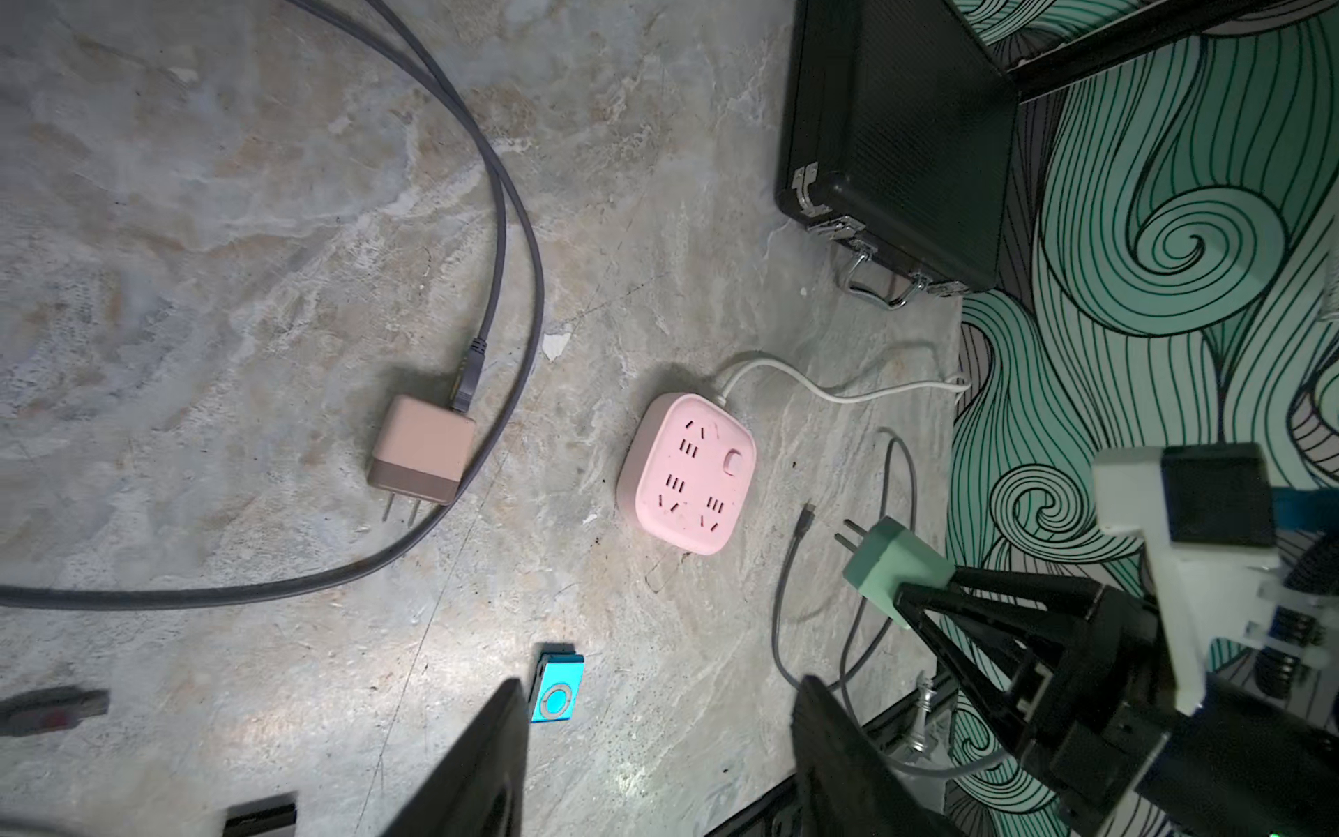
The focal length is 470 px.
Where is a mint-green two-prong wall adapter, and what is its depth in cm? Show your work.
Position in the image: (895, 559)
Opposite edges: (862, 595), (912, 533)
Apparent size = sqrt((912 - 862)^2 + (595 - 533)^2) = 80 px
True size ≈ 4.5 cm
Depth = focal length * true size / apparent size = 470 * 4.5 / 80 = 26.4 cm
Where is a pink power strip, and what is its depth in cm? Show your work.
Position in the image: (685, 478)
Opposite edges: (660, 538), (717, 406)
Apparent size = sqrt((717 - 660)^2 + (538 - 406)^2) = 144 px
True size ≈ 9.6 cm
Depth = focal length * true size / apparent size = 470 * 9.6 / 144 = 31.3 cm
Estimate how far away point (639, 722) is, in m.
0.362
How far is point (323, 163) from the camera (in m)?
0.229
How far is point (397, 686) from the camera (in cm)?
26.4
